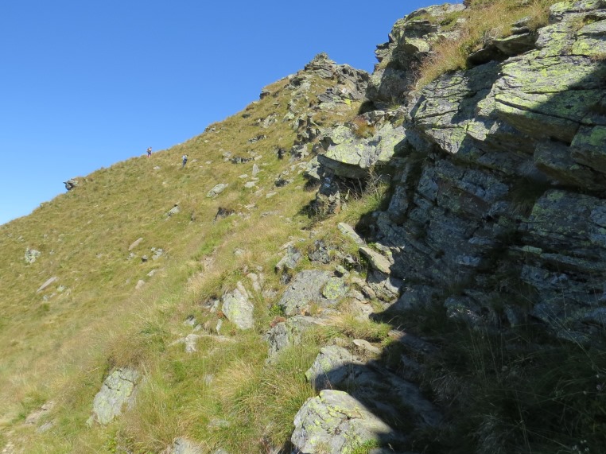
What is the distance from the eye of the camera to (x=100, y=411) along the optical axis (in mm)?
8802

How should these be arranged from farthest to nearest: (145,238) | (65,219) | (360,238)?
(65,219) > (145,238) > (360,238)

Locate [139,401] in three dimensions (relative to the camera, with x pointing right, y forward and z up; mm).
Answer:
(-3619, 7988, -3856)

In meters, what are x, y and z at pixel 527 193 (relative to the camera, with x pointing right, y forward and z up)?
(4.03, 6.91, 0.59)

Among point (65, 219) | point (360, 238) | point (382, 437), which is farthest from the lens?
point (65, 219)

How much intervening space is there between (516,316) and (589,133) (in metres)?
2.99

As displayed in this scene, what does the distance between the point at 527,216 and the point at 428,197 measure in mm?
2818

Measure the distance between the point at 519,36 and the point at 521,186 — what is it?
4.06m

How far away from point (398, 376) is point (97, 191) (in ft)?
138

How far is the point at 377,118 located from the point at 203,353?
1181 centimetres

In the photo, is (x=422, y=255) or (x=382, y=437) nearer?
(x=382, y=437)

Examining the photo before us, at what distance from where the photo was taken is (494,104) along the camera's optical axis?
7355mm

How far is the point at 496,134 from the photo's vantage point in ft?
24.1

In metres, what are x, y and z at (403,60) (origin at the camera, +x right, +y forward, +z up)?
(4.41, 17.09, 7.31)

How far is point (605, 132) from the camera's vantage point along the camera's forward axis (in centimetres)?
574

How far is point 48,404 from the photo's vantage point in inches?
423

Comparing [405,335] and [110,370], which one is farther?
[110,370]

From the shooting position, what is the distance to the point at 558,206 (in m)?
6.30

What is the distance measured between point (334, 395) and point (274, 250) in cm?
759

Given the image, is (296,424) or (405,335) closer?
(296,424)

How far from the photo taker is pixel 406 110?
13.8m

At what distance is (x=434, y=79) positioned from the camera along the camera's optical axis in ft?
35.3

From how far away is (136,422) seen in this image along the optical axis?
7.43m
